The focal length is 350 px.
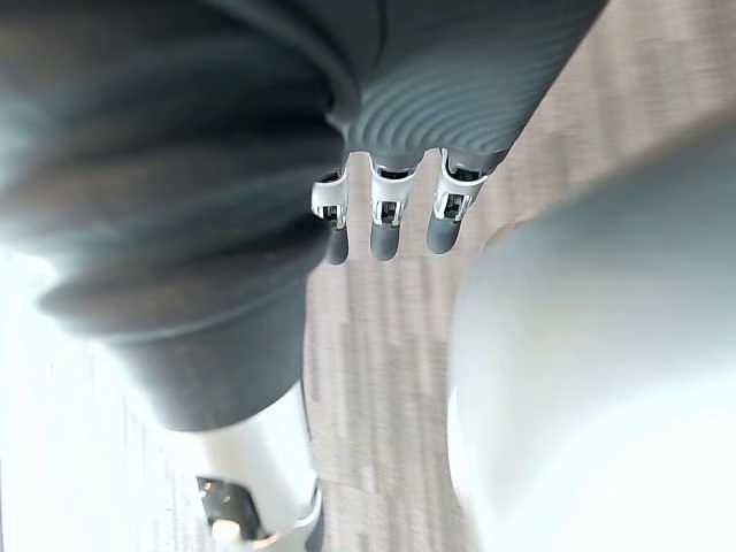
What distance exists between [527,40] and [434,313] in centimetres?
61.9

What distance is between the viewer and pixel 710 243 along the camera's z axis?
0.364ft

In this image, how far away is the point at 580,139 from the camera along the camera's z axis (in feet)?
1.770

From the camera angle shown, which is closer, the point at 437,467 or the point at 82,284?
the point at 82,284

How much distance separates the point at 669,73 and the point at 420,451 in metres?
0.718

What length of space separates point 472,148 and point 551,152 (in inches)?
22.51

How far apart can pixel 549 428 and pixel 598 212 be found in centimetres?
8.6

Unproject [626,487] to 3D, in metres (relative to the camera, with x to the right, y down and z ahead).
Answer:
(0.085, 0.062, 0.111)

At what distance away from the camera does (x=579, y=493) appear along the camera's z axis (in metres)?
0.114

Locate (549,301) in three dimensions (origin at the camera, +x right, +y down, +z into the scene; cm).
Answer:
(7.3, 0.4, 13.4)

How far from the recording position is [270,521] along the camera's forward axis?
0.228ft

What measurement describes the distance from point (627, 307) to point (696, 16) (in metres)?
0.646

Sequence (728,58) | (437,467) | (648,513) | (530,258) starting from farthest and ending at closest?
(437,467) > (728,58) > (530,258) > (648,513)

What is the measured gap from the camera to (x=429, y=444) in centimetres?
66.5

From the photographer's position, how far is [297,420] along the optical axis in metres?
0.074

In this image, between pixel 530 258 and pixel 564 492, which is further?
pixel 530 258

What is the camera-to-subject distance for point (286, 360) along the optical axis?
67mm

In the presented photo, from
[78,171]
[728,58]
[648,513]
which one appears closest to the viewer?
[78,171]

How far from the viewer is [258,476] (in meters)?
0.066

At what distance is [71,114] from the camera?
0.039m

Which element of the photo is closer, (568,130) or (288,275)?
(288,275)

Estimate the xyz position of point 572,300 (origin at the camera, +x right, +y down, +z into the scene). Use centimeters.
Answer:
(7.8, 0.3, 12.8)

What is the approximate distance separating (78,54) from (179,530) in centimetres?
135.8
